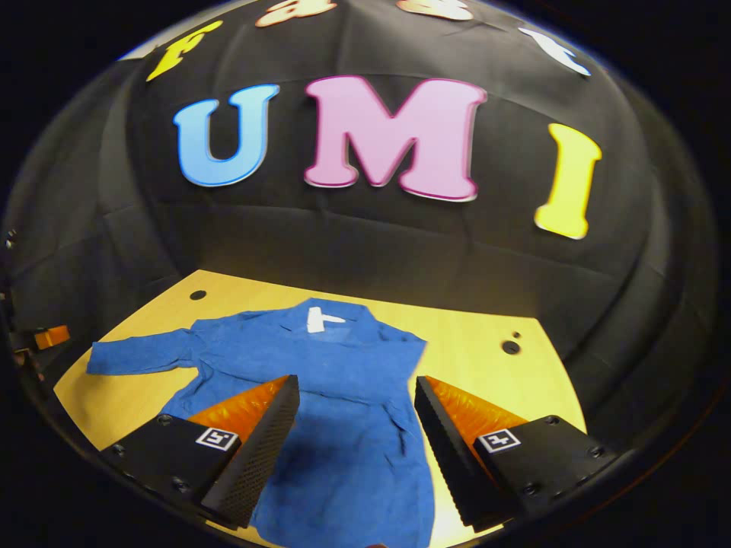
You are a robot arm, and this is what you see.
(1) What distance separates the yellow wooden table at (475, 334) from the camera?
Solution: 527 mm
(2) Work out whether the blue shirt at (329, 366) or pixel (470, 249) is the more distant one.
Solution: pixel (470, 249)
(3) Which is nearer in depth, pixel (268, 371) or pixel (423, 168)?
Solution: pixel (268, 371)
(4) Which is farther away in this picture, pixel (237, 444) or pixel (359, 105)?
Solution: pixel (359, 105)
(5) From the camera, how far is pixel (359, 279)?
Solution: 618 mm
